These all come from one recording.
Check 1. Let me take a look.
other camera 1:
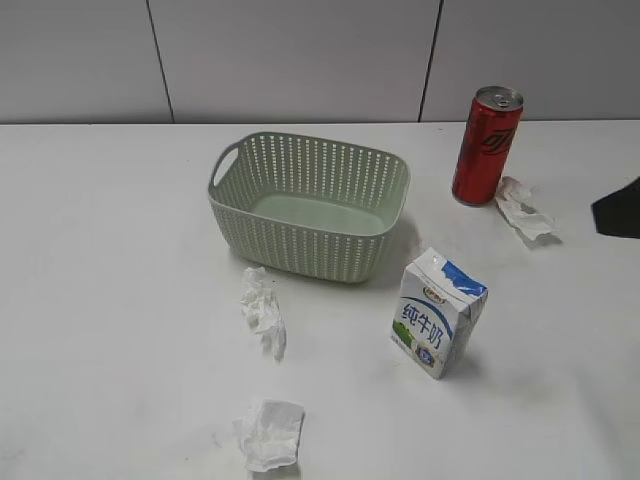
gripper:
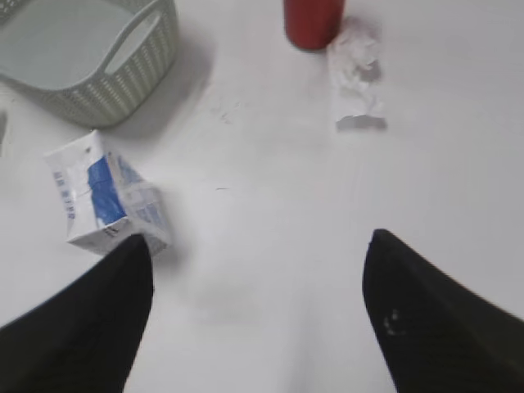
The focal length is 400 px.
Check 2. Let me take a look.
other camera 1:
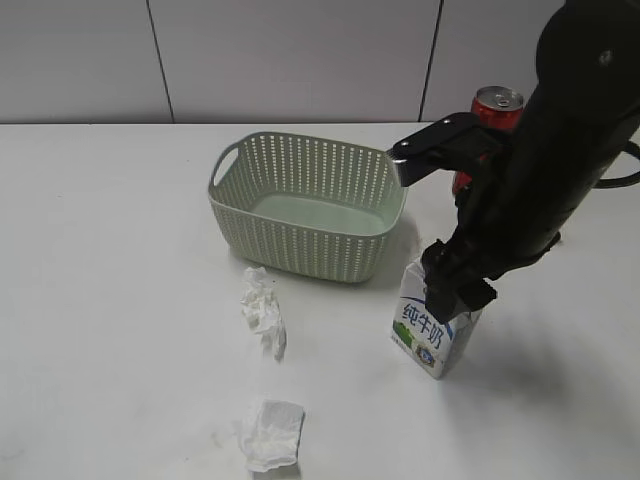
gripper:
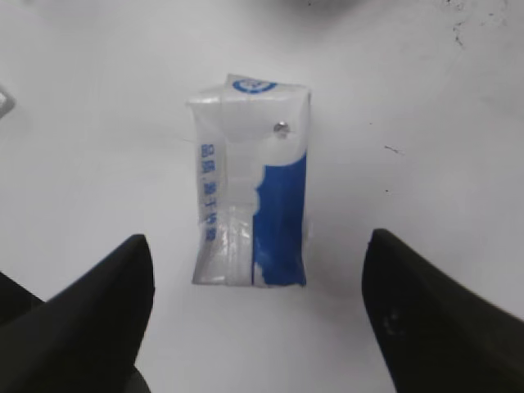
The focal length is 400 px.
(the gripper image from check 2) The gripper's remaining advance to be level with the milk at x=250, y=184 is 0.6 cm.
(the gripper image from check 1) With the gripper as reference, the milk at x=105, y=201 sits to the left.
